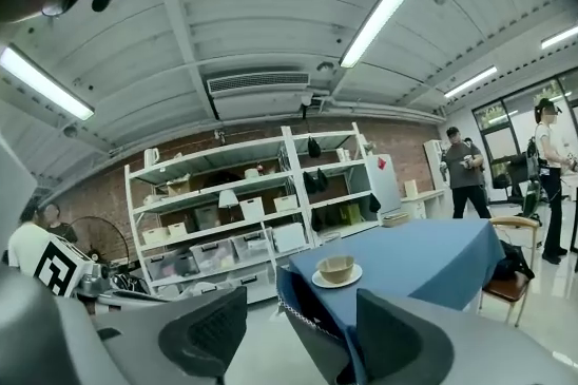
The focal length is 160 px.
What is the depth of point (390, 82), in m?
2.259
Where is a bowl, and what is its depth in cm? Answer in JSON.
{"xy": [334, 270], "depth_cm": 45.4}
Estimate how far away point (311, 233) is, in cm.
176.1
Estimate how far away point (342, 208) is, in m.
2.336
